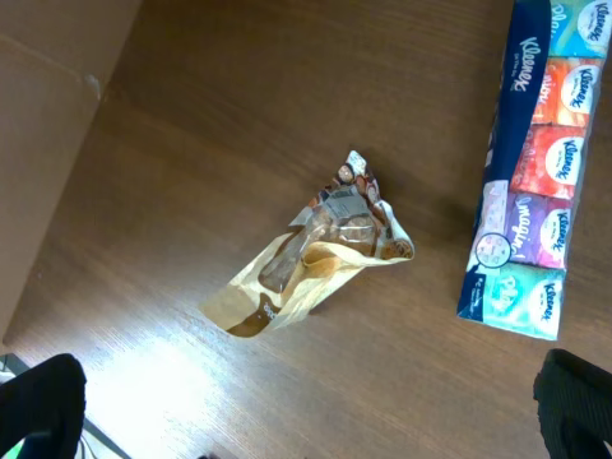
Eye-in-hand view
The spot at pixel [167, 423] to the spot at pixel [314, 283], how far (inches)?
10.9 in
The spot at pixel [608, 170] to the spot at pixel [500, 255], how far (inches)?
5.2 in
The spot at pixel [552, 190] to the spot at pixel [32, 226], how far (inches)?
24.2 in
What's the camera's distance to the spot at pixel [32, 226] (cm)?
57.1 cm
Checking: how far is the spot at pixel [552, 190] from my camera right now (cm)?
29.9 cm
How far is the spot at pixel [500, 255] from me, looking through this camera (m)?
0.306 m
